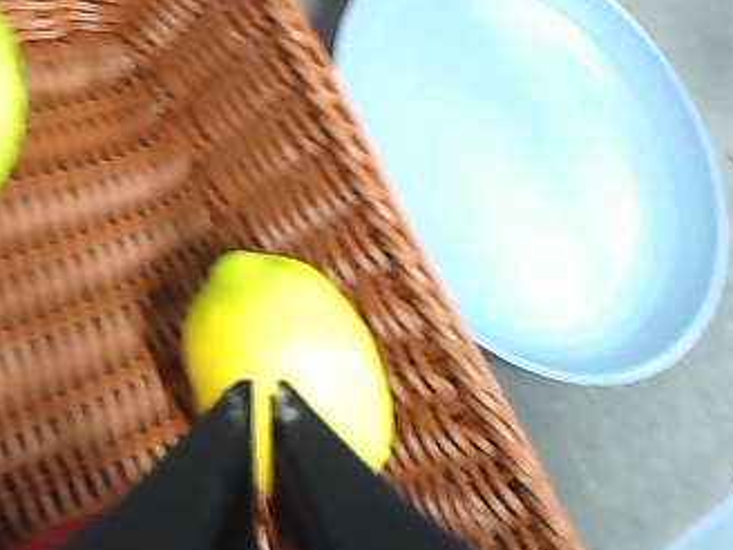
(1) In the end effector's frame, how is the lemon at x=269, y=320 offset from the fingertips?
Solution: right 0.2 cm, down 5.5 cm, forward 13.7 cm
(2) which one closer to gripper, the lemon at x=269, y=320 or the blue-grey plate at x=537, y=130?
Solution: the lemon
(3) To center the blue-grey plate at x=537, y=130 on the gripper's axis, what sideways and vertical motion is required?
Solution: right 12.4 cm, down 5.6 cm
